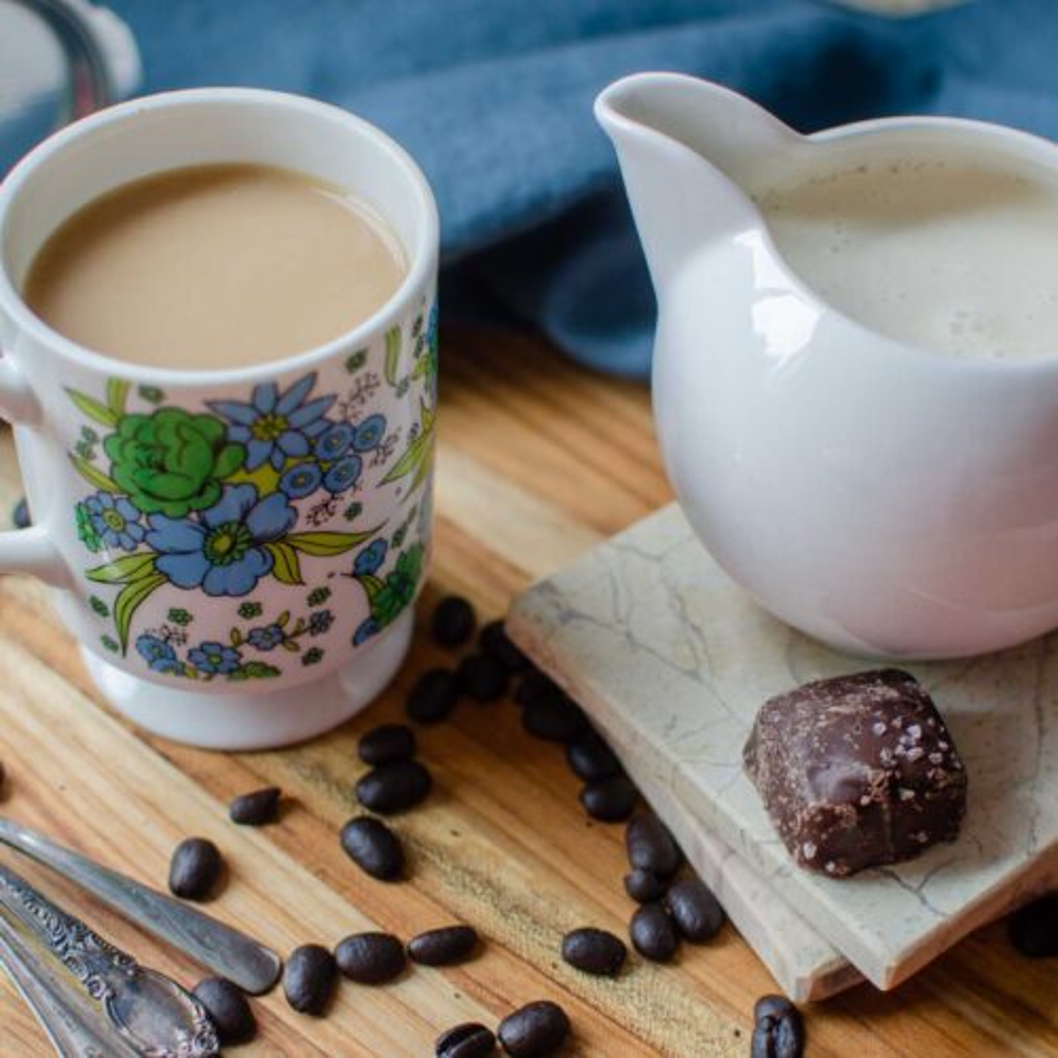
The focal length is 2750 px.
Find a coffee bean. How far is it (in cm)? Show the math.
Pixel: (443, 946)
Edge pixels: (409, 953), (477, 940)
Size in the image = sqrt((477 - 409)**2 + (953 - 940)**2) = 69 px
Actual size ~ 1.1 cm
Distance = focal length * actual size / size in the image = 2750 * 1.1 / 69 = 43.8 cm
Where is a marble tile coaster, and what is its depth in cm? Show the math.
Pixel: (745, 896)
Edge pixels: (589, 707), (832, 993)
Size in the image = sqrt((832 - 589)**2 + (993 - 707)**2) = 375 px
Actual size ~ 6.1 cm
Distance = focal length * actual size / size in the image = 2750 * 6.1 / 375 = 44.7 cm
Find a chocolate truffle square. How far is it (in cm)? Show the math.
Pixel: (858, 771)
Edge pixels: (750, 737), (965, 807)
Size in the image = sqrt((965 - 750)**2 + (807 - 737)**2) = 226 px
Actual size ~ 3.6 cm
Distance = focal length * actual size / size in the image = 2750 * 3.6 / 226 = 43.8 cm
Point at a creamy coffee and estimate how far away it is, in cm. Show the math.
Pixel: (214, 267)
Edge pixels: (24, 288), (400, 254)
Size in the image = sqrt((400 - 24)**2 + (288 - 254)**2) = 378 px
Actual size ~ 6.2 cm
Distance = focal length * actual size / size in the image = 2750 * 6.2 / 378 = 45.1 cm
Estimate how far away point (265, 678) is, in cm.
45.9
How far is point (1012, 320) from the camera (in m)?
0.43
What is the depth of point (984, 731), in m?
0.46
